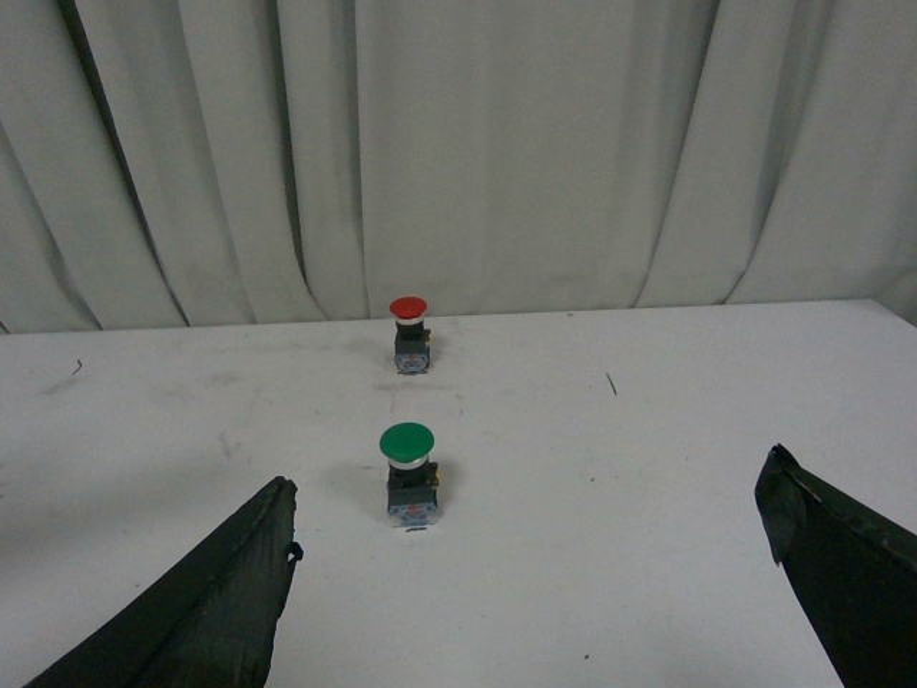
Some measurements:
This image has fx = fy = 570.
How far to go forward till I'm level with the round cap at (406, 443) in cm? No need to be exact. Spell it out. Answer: Twenty-three centimetres.
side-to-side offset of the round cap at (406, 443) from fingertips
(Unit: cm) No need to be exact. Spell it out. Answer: Left by five centimetres.
